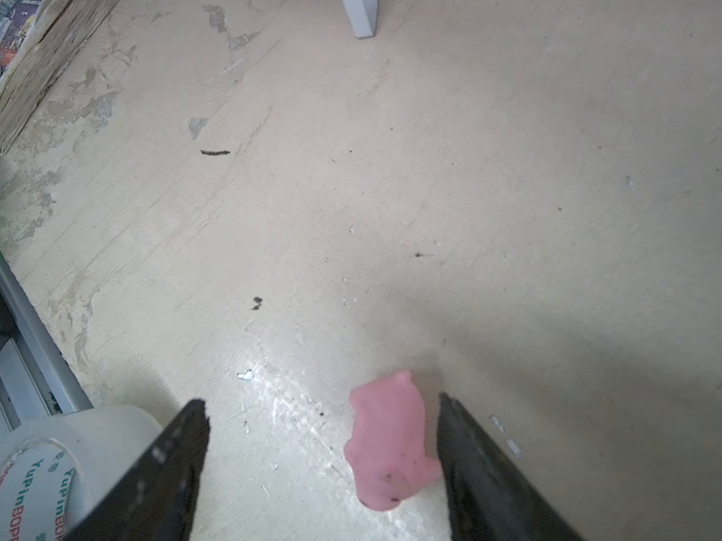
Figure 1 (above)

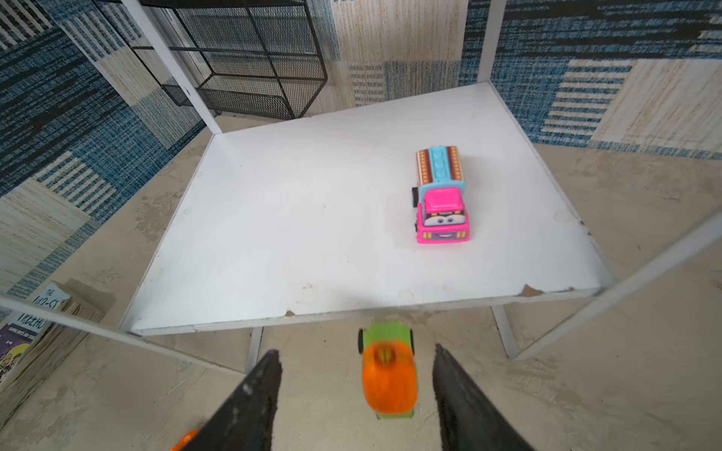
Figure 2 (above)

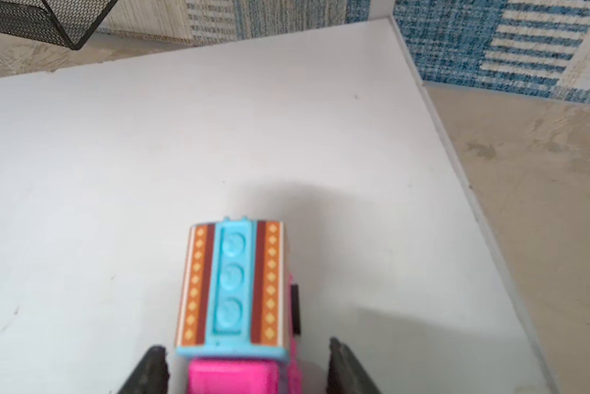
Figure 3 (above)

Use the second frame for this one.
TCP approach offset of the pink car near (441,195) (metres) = 0.068
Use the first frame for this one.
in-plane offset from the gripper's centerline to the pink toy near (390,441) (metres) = right 0.027; down 0.047
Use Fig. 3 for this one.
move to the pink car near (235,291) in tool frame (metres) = left 0.002; up 0.025; forward 0.000
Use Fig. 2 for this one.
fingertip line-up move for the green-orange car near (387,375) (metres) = right 0.017; down 0.033
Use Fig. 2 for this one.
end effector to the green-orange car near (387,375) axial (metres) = 0.019
